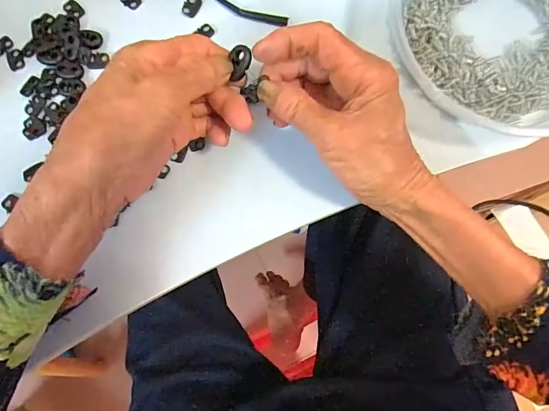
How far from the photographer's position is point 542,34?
0.295 meters

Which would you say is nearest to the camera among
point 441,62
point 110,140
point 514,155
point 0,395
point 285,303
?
point 110,140

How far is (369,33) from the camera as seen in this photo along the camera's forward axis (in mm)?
302

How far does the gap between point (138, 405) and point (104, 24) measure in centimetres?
37.1

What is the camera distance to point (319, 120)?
9.02 inches

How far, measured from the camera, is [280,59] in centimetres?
23.7

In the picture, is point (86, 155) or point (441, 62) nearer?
point (86, 155)

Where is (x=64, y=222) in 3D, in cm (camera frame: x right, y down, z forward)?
(-10.6, 0.8, 19.3)

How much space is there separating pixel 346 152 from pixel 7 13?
1.130ft

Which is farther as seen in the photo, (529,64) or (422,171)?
(529,64)

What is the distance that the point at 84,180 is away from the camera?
0.611ft

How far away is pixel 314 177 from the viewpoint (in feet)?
0.953

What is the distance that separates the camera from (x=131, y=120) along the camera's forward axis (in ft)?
0.607

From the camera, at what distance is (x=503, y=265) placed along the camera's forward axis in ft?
0.762

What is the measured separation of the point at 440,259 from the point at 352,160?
0.093 metres

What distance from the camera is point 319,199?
0.292 metres

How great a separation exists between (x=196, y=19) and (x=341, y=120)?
171 millimetres

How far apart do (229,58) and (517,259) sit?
214 millimetres

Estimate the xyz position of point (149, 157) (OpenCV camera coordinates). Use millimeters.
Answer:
(-66, -25, 202)

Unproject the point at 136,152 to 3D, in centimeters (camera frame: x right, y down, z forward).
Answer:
(-6.8, -2.6, 19.1)

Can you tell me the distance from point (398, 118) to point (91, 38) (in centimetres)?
24.9

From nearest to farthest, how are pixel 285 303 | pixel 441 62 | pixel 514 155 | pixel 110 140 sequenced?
1. pixel 110 140
2. pixel 441 62
3. pixel 285 303
4. pixel 514 155

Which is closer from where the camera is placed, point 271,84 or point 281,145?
point 271,84
